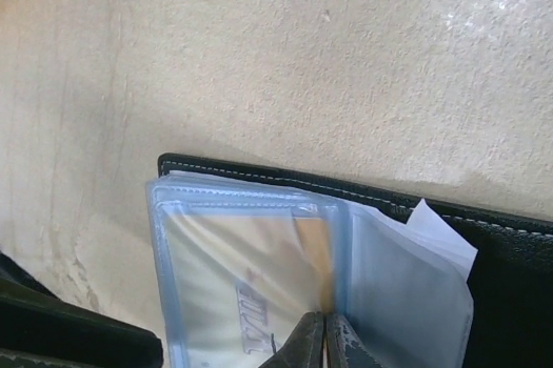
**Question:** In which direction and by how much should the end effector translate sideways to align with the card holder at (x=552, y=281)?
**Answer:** Maybe 2.1 in right.

